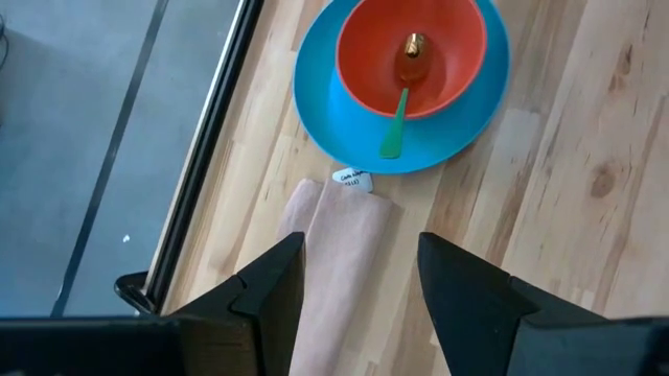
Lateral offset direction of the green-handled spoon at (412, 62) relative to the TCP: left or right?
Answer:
For the green-handled spoon at (412, 62), it's right.
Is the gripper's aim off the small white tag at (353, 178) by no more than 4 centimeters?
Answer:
no
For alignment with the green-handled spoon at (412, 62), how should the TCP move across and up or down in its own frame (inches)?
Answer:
Go 3.0 inches to the right and 2.4 inches up.
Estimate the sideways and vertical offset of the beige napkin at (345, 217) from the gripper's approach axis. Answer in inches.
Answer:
In gripper coordinates, pointing the fingers straight at the beige napkin at (345, 217) calls for a shift of 0.1 inches to the left and 4.6 inches down.
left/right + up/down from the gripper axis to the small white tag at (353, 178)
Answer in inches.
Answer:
The sideways and vertical offset from the gripper's axis to the small white tag at (353, 178) is 0.4 inches to the right and 2.9 inches down.
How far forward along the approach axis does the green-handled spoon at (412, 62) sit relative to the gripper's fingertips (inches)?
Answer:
12.7 inches in the pointing direction.
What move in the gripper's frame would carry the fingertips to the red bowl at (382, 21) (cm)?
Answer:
Measured from the fingertips in gripper coordinates, the red bowl at (382, 21) lies 4.0 centimeters to the right, 10.6 centimeters up and 33.4 centimeters forward.
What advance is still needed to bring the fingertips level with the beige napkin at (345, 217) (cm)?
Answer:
Still 27.9 centimeters.
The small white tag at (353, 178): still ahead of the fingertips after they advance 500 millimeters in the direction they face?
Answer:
no
